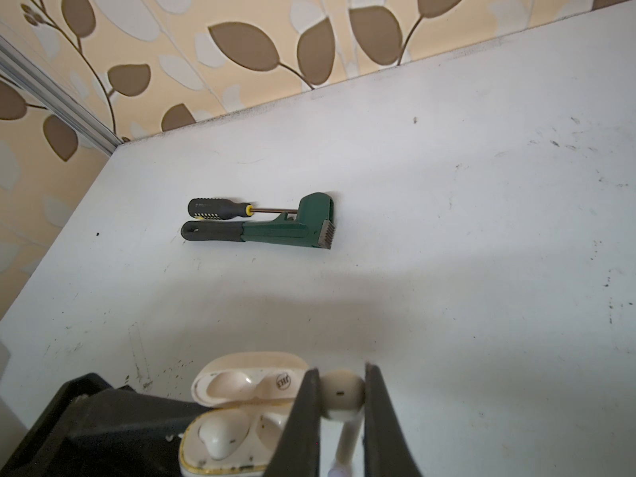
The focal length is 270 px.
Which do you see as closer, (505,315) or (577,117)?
(505,315)

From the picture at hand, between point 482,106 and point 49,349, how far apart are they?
644 mm

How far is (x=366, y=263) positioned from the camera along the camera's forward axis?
0.903 ft

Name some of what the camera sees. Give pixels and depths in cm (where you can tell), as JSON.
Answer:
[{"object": "green pipe wrench", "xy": [275, 233], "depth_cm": 32.0}, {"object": "white earbud", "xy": [340, 396], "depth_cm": 9.1}, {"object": "cream charging case", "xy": [238, 451]}, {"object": "seated earbud", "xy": [219, 438]}, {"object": "screwdriver", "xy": [218, 208], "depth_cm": 36.6}]

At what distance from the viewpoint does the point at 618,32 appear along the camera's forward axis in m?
0.304

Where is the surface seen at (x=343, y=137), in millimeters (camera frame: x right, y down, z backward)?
(39, -140, -391)

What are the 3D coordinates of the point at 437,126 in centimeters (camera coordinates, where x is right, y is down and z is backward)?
(15.7, -13.6, -33.4)

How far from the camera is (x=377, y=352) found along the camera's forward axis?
0.230 metres

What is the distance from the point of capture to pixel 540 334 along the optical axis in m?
0.192

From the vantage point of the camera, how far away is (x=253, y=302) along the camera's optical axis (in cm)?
30.3

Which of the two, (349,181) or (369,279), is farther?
(349,181)

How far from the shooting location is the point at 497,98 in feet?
1.055

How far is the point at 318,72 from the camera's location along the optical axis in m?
0.471

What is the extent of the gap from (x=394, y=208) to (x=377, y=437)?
254 mm

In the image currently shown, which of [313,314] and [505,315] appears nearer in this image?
[505,315]

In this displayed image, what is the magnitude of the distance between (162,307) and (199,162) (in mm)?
260

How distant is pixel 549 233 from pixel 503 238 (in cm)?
3.7

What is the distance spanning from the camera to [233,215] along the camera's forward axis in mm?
365
